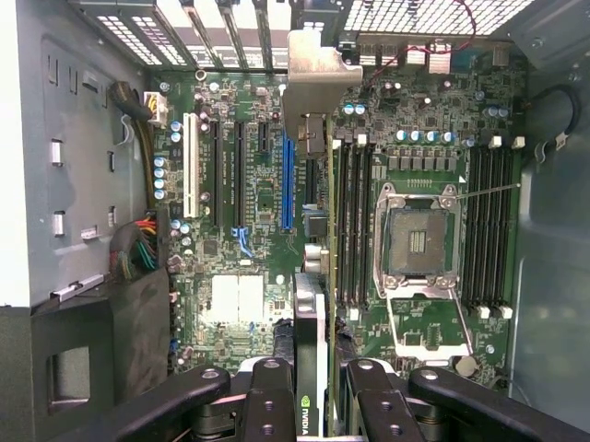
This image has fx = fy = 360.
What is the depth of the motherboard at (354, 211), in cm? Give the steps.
Real size ≈ 31.4 cm
Endpoints: (158, 204), (515, 218)
Size in pixels = sqrt((515 - 158)^2 + (218 - 204)^2) = 357 px
Distance from the camera = focal length * real size / size in pixels = 360 * 31.4 / 357 = 31.7 cm
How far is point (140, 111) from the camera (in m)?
0.26
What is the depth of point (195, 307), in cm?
32.2
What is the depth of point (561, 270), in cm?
27.4
